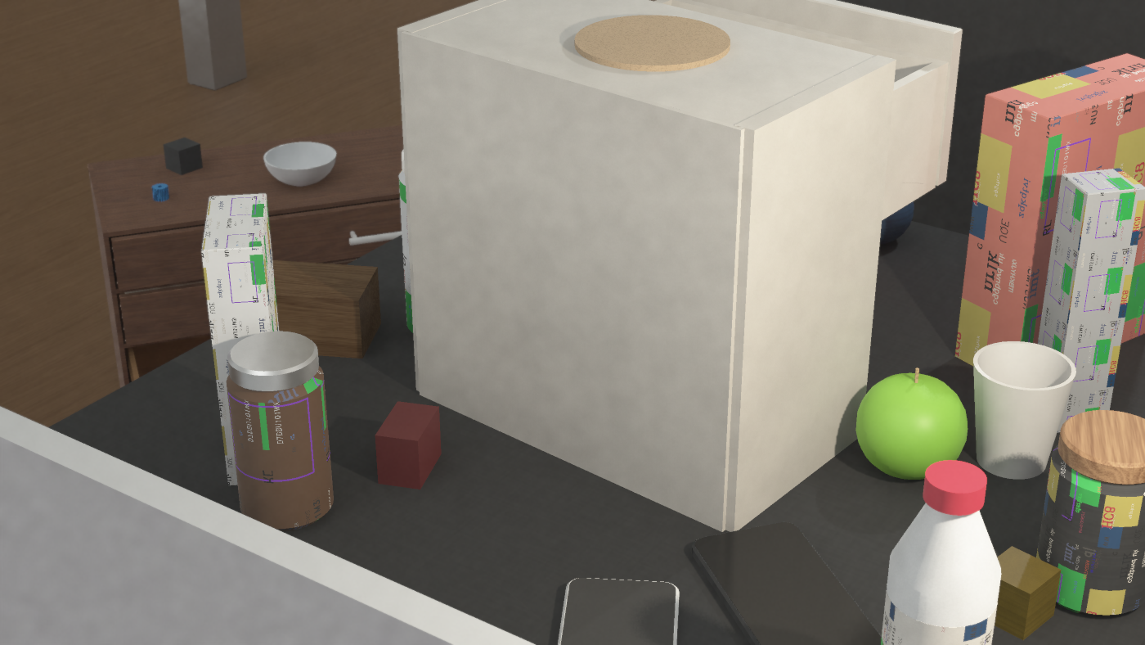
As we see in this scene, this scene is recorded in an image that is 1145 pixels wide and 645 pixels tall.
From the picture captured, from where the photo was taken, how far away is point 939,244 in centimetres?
149.7

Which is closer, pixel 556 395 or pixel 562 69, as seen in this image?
pixel 562 69

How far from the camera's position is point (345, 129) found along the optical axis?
4274mm

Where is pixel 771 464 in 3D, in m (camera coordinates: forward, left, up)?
(1.123, -0.131, -0.093)

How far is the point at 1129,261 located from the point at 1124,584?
9.89 inches

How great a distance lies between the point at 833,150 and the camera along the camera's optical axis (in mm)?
1060

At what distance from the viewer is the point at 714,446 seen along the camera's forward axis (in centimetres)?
108.9

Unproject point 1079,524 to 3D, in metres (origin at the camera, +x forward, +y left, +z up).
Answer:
(1.005, -0.297, -0.118)

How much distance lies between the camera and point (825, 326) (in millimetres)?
1123

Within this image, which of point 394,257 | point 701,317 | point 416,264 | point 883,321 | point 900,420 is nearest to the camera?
point 701,317

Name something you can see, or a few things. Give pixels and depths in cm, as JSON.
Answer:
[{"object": "cup", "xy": [1017, 412], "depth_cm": 113.5}, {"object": "cube", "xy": [1025, 593], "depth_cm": 100.1}]

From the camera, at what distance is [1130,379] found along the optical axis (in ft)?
4.224

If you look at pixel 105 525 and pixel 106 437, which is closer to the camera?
pixel 105 525

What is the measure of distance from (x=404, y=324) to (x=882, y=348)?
37.8 cm

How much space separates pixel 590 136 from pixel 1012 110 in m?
0.330

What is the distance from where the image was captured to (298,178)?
2706 millimetres

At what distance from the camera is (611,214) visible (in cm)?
107.4

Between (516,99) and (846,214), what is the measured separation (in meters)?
0.224
